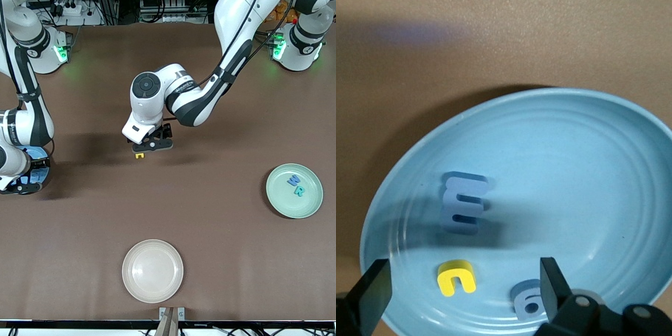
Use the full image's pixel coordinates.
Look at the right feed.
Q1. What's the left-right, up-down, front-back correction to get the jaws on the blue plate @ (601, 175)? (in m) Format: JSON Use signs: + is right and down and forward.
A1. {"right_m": 0.083, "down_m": -0.049, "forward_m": 0.016}

